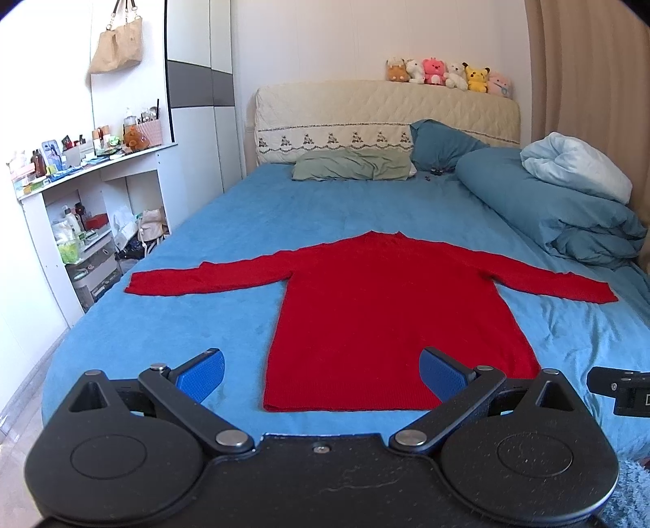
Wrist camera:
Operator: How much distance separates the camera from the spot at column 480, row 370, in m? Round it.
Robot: 0.09 meters
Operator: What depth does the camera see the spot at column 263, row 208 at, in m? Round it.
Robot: 1.10 meters
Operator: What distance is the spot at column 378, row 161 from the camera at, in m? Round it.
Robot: 1.46 meters
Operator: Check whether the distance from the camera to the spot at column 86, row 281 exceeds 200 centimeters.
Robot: No
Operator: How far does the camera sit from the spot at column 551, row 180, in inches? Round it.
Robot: 29 inches
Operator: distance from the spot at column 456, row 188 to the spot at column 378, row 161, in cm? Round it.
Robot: 43 centimeters
